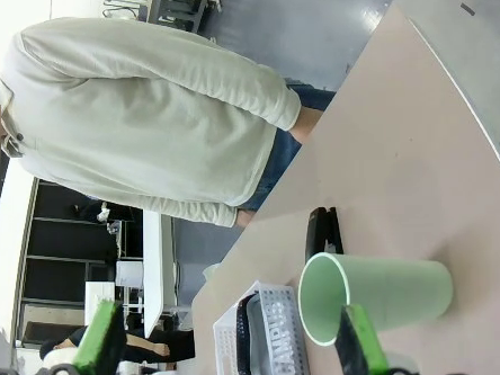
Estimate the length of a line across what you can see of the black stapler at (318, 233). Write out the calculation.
Physical span ≈ 5.1 cm
Opposite edges: (306, 235), (339, 230)
Apparent span = sqrt((339 - 306)^2 + (235 - 230)^2) = 33 px
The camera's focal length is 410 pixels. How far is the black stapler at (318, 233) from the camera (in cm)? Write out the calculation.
Distance from the camera = focal length * physical span / apparent span = 410 * 5.1 / 33 = 63.4 cm
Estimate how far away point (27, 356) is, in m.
5.05
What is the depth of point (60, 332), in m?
5.27
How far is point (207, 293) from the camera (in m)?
1.24
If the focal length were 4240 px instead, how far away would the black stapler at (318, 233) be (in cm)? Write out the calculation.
Distance from the camera = focal length * physical span / apparent span = 4240 * 5.1 / 33 = 655.3 cm
